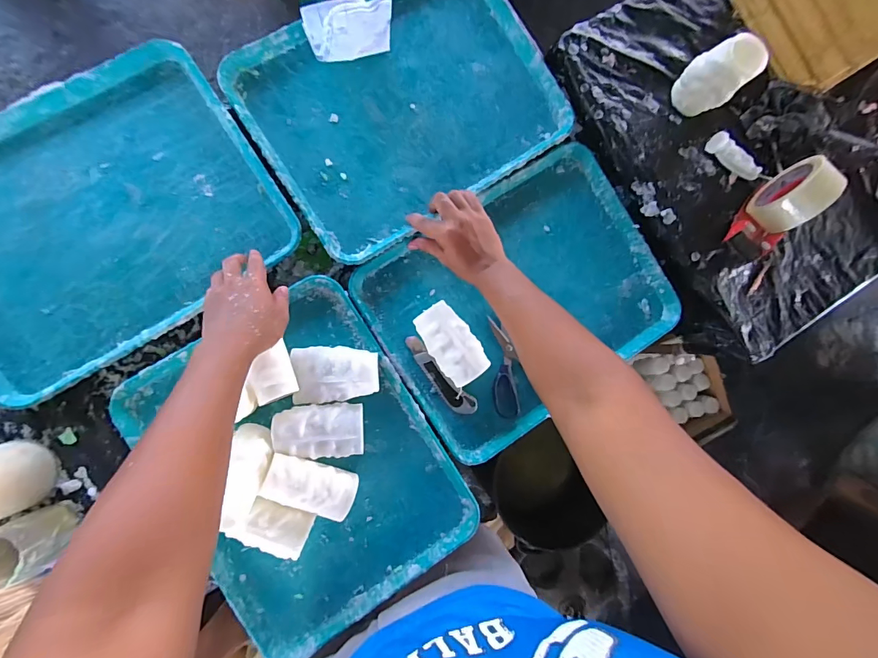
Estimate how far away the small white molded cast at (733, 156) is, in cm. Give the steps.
Edges: (711, 136), (756, 180)
Actual size ≈ 9.9 cm
Size in the image = √((756 - 711)² + (180 - 136)²) = 63 px
Focal length ≈ 400 px
Distance = focal length · actual size / size in the image = 400 · 9.9 / 63 = 62.9 cm
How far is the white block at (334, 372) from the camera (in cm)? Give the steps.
Edges: (295, 375), (378, 370)
Actual size ≈ 11.6 cm
Size in the image = √((378 - 295)² + (375 - 370)²) = 83 px
Distance = focal length · actual size / size in the image = 400 · 11.6 / 83 = 55.9 cm
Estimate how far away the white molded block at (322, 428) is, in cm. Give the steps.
Edges: (270, 433), (363, 428)
Actual size ≈ 13.0 cm
Size in the image = √((363 - 270)² + (433 - 428)²) = 93 px
Distance = focal length · actual size / size in the image = 400 · 13.0 / 93 = 55.9 cm
